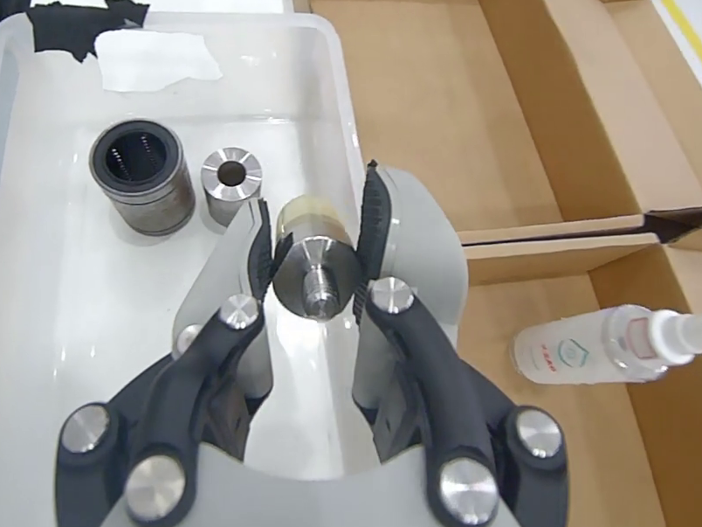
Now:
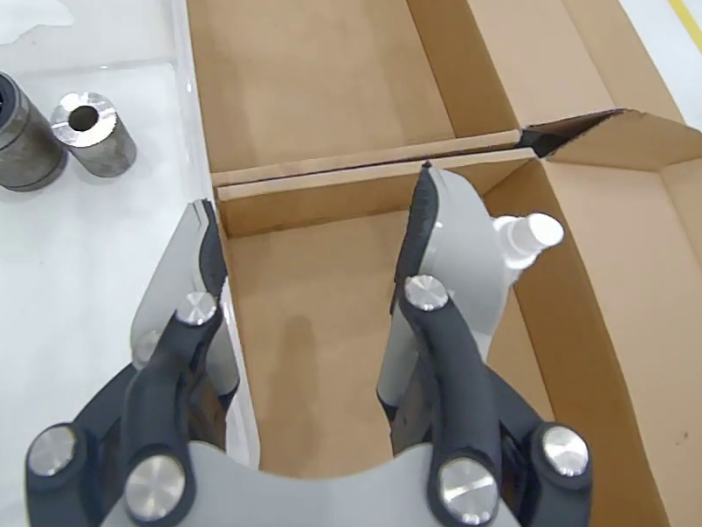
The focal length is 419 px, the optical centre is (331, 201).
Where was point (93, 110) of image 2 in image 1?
[240, 166]
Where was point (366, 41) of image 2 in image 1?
[472, 110]
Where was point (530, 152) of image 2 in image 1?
[653, 237]
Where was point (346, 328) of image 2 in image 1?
hidden
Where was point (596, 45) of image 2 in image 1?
[680, 124]
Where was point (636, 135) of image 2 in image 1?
out of view
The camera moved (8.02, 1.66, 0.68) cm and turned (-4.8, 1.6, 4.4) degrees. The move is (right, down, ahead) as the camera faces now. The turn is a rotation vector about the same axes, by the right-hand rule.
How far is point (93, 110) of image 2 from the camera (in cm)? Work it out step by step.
In image 1: (240, 166)
Lens distortion: small
With the camera's turn undone = (240, 166) rotated by (4.8, -1.6, -4.4) degrees = (223, 138)
Parallax in x = 223 - 93 = 130 px
Pixels from centre = 223 - 331 = -108 px
Depth = (focal length * move right - pixels from centre * move ahead) / parallax = (419 * 8.02 - (-108) * 0.68) / 130 = (3360.38 - (-73.44)) / 130 = 3433.82 / 130 = 26.4 cm
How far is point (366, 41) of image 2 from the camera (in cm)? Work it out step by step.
In image 1: (472, 110)
Lens distortion: small
With the camera's turn undone = (472, 110) rotated by (4.8, -1.6, -4.4) degrees = (453, 63)
Parallax in x = 453 - 366 = 87 px
Pixels from centre = 453 - 331 = 122 px
Depth = (focal length * move right - pixels from centre * move ahead) / parallax = (419 * 8.02 - 122 * 0.68) / 87 = (3360.38 - 82.96) / 87 = 3277.42 / 87 = 37.7 cm
